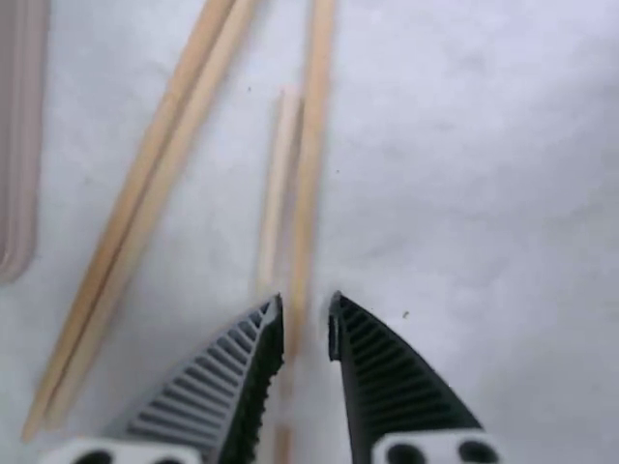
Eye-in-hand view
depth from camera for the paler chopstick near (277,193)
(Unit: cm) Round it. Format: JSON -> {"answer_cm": 13}
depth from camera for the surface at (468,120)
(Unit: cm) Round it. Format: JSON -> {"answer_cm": 12}
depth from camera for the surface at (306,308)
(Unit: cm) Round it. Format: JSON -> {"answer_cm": 14}
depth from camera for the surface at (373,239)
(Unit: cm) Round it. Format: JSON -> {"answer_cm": 13}
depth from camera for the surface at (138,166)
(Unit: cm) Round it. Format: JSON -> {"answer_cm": 13}
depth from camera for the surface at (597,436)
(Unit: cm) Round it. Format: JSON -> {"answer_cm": 13}
